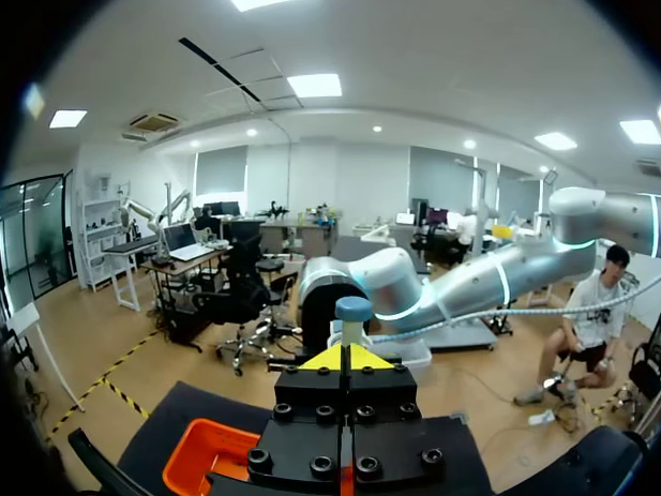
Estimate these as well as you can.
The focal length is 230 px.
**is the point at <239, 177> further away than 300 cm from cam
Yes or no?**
Yes

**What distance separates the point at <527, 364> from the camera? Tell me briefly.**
The point at <527, 364> is at a depth of 122.5 cm.

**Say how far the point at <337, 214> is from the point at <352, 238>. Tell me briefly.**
The point at <337, 214> and the point at <352, 238> are 184.4 cm apart.

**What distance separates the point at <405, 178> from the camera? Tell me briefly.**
The distance between the lens and the point at <405, 178> is 461.0 cm.

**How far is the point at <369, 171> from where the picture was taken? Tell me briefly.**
Relative to the camera, the point at <369, 171> sits at a depth of 464.5 cm.

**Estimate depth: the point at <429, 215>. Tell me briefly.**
Measured from the camera, the point at <429, 215> is 443.9 cm away.

